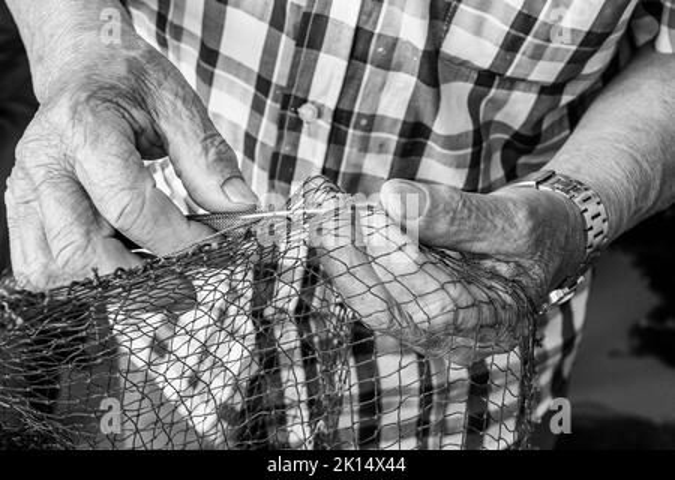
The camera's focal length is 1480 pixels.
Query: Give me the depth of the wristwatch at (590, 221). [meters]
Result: roughly 0.772 meters
